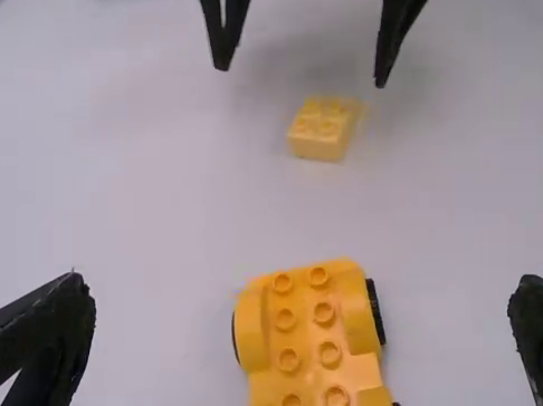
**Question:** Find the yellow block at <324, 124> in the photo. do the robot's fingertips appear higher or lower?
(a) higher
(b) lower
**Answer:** b

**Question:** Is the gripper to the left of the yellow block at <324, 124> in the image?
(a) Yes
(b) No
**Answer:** a

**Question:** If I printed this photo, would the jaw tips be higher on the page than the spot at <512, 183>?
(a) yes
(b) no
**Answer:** b

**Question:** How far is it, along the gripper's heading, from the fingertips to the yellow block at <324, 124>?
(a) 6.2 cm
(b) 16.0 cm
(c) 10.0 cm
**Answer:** b

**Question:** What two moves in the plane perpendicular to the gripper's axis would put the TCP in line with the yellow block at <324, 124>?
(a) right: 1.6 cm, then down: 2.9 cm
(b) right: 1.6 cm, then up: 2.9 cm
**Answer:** a

